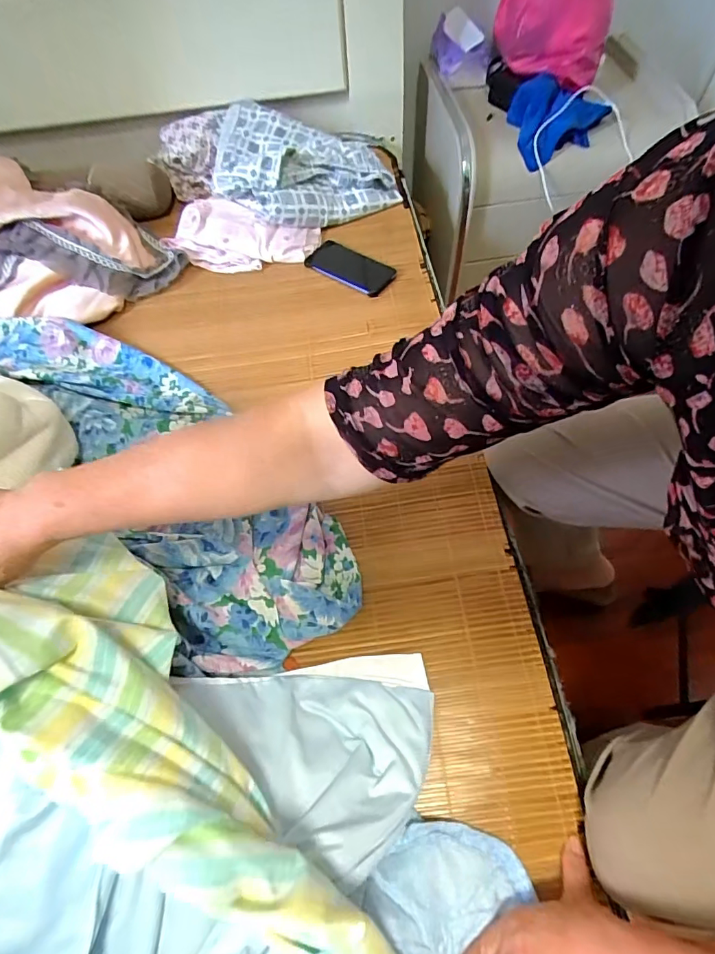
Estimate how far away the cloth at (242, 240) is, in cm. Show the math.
Edge pixels: (178, 221), (305, 261)
Real size ≈ 24.7 cm
Apparent size = √((305 − 178)² + (261 − 221)²) = 133 px
Focal length ≈ 470 px
Distance from the camera = focal length × real size / apparent size = 470 × 24.7 / 133 = 87.3 cm
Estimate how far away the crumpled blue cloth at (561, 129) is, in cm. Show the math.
Edge pixels: (518, 150), (610, 107)
Real size ≈ 21.0 cm
Apparent size = √((610 − 518)² + (150 − 107)²) = 102 px
Distance from the camera = focal length × real size / apparent size = 470 × 21.0 / 102 = 96.8 cm
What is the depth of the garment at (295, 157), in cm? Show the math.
Edge pixels: (218, 137), (402, 201)
Real size ≈ 38.3 cm
Apparent size = √((402 − 218)² + (201 − 137)²) = 195 px
Distance from the camera = focal length × real size / apparent size = 470 × 38.3 / 195 = 92.3 cm
